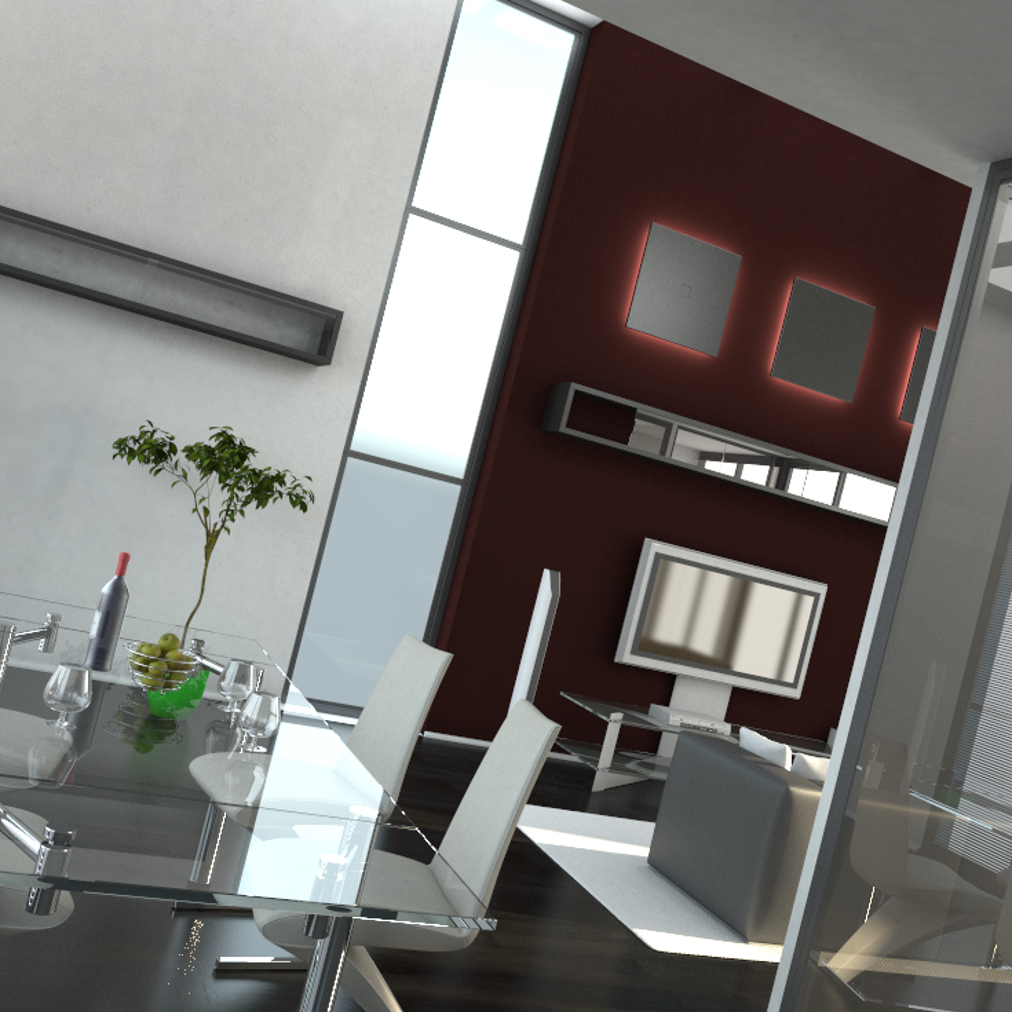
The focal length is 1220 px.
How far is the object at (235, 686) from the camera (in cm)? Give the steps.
Opposite edges: (233, 658), (233, 713)
Physical size ≈ 14.6 cm
Size in the image = 713 - 658 = 55 px
Depth = focal length × physical size / size in the image = 1220 × 14.6 / 55 = 323.9 cm
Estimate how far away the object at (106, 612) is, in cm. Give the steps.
Opposite edges: (125, 552), (94, 670)
Physical size ≈ 33.4 cm
Size in the image = √((125 - 94)² + (670 - 552)²) = 122 px
Depth = focal length × physical size / size in the image = 1220 × 33.4 / 122 = 334.0 cm
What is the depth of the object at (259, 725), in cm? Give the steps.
Opposite edges: (267, 692), (250, 751)
Physical size ≈ 14.5 cm
Size in the image = √((267 - 250)² + (751 - 692)²) = 61 px
Depth = focal length × physical size / size in the image = 1220 × 14.5 / 61 = 290.0 cm
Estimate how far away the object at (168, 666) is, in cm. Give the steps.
Opposite edges: (128, 663), (201, 667)
Physical size ≈ 19.2 cm
Size in the image = √((201 - 128)² + (667 - 663)²) = 73 px
Depth = focal length × physical size / size in the image = 1220 × 19.2 / 73 = 320.9 cm
